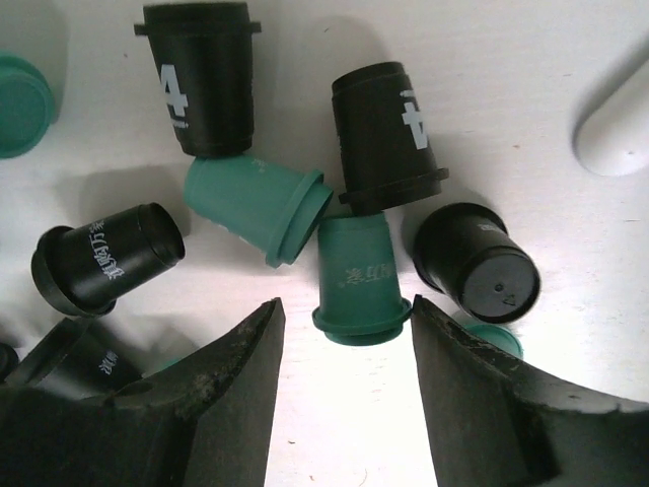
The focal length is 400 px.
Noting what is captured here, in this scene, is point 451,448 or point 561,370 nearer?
point 451,448

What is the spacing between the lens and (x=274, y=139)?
0.472ft

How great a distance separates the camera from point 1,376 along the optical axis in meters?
0.165

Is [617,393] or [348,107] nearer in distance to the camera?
[348,107]

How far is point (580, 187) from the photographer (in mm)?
145

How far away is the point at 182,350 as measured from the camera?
178mm

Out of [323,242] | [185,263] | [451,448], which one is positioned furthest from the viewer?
[185,263]

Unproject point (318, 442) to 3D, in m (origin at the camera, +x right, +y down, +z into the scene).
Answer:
(-0.003, 0.097, 0.193)

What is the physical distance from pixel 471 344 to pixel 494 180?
2.88 inches

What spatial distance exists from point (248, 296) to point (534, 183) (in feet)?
0.393

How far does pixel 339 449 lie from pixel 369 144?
0.496 feet

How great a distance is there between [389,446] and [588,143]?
0.156m

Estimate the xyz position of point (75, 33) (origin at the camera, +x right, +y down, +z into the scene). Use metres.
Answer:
(-0.086, -0.072, 0.135)

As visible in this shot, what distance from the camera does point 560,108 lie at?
136 millimetres

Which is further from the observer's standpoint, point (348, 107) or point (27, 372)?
point (27, 372)

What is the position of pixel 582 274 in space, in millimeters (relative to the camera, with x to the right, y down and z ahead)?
(102, 12, 157)

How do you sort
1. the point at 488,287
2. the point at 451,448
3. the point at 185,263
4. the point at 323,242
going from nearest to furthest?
the point at 451,448 → the point at 488,287 → the point at 323,242 → the point at 185,263

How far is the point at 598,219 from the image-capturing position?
0.487 ft

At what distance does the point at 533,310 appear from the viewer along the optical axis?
163 millimetres

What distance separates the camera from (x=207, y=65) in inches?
4.37

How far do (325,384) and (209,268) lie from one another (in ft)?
0.242

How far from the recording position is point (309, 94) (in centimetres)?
13.8

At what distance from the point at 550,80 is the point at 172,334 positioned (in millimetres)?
177
